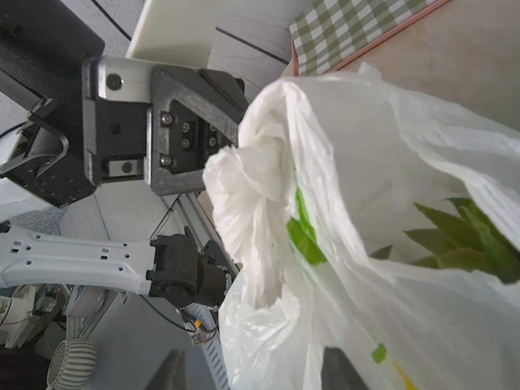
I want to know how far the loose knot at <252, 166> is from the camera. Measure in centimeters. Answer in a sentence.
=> Relative to the camera, the loose knot at <252, 166> sits at a depth of 10.8 cm.
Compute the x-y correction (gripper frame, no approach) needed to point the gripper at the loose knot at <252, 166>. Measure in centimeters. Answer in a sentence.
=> The gripper is lined up with the loose knot at <252, 166> once it moves 0.2 cm to the left and 4.1 cm up.
